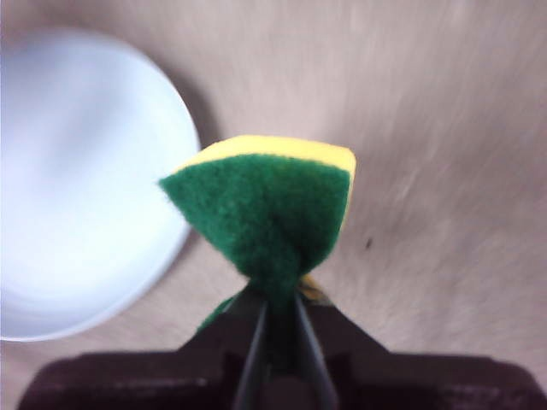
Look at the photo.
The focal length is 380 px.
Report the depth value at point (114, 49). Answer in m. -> ~0.261 m
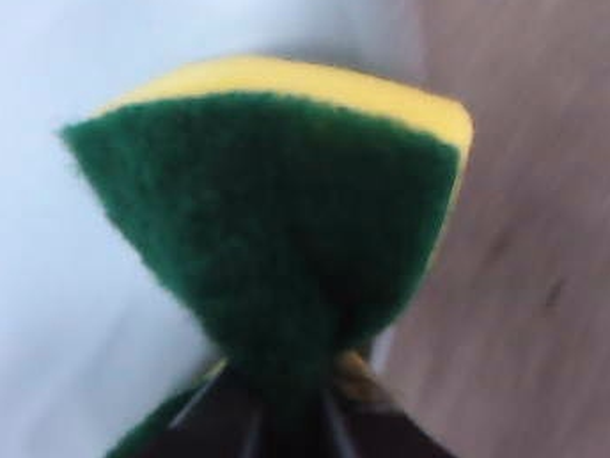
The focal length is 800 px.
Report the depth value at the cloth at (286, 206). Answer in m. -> ~0.112 m
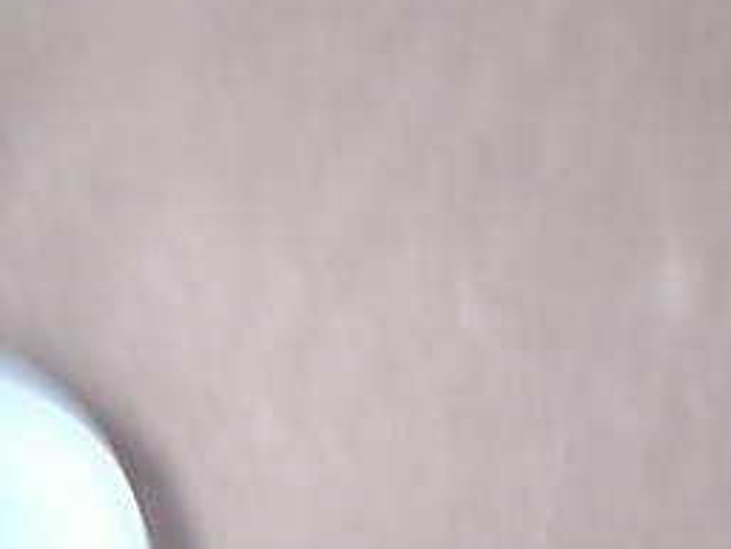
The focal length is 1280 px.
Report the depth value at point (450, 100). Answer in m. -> ~0.529 m
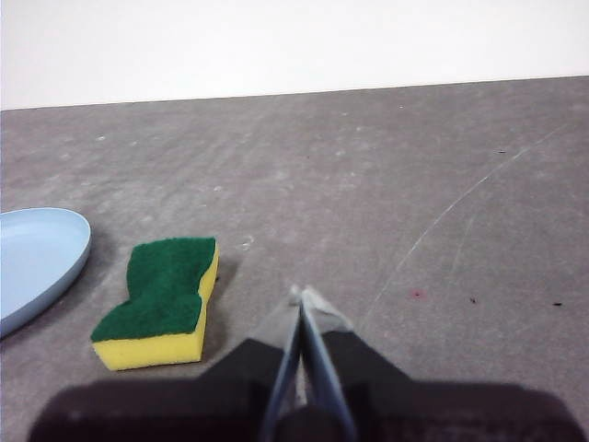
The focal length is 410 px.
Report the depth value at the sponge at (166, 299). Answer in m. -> ~0.277 m
